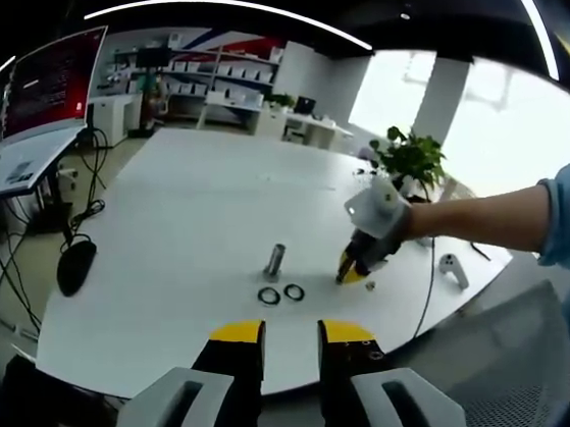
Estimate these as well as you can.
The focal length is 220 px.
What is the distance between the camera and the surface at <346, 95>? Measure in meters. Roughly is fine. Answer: 4.3 m
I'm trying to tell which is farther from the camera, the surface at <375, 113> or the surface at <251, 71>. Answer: the surface at <251, 71>
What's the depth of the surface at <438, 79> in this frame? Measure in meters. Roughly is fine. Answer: 2.0 m
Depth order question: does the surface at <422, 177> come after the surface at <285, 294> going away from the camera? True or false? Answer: true
